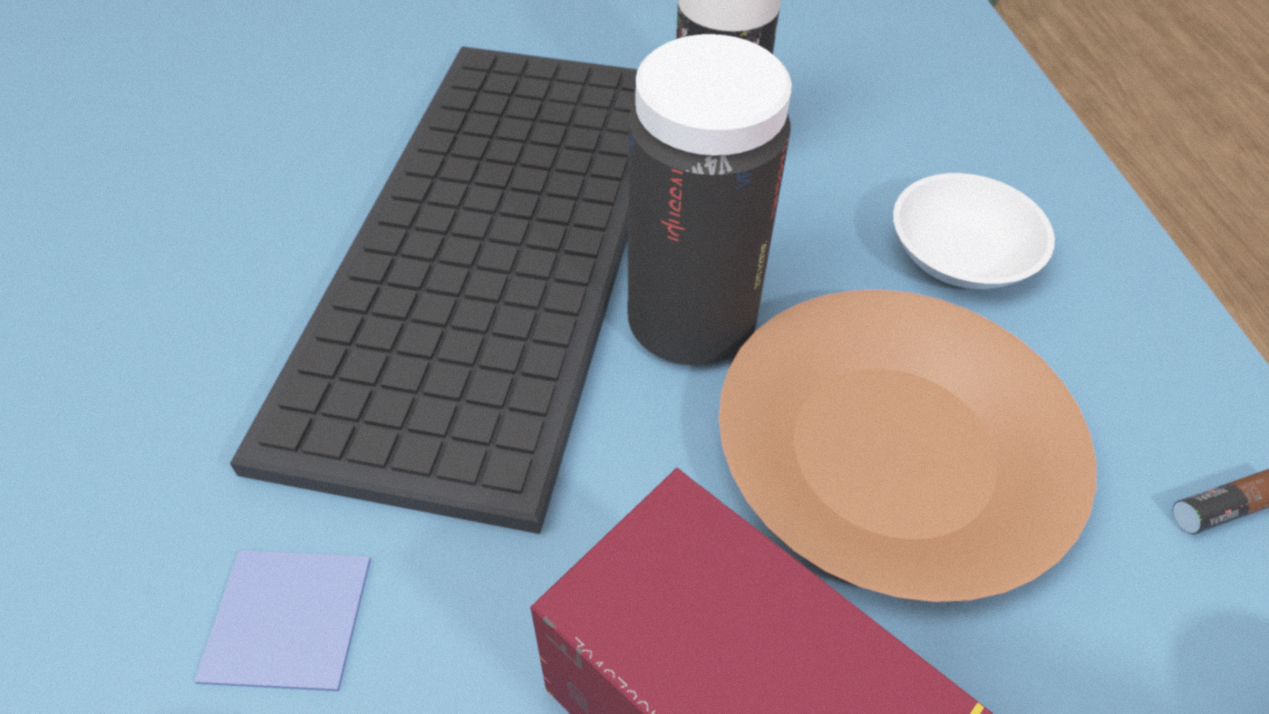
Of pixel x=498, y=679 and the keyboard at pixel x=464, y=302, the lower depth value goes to pixel x=498, y=679.
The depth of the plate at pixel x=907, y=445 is 40 cm.
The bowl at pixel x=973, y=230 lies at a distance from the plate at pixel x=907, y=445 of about 14 cm.
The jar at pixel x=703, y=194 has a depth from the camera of 34 cm.
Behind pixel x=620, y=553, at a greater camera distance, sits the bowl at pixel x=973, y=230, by 19 cm.
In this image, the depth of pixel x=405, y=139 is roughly 53 cm.
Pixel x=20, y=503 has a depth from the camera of 38 cm.
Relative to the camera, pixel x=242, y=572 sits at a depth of 36 cm.
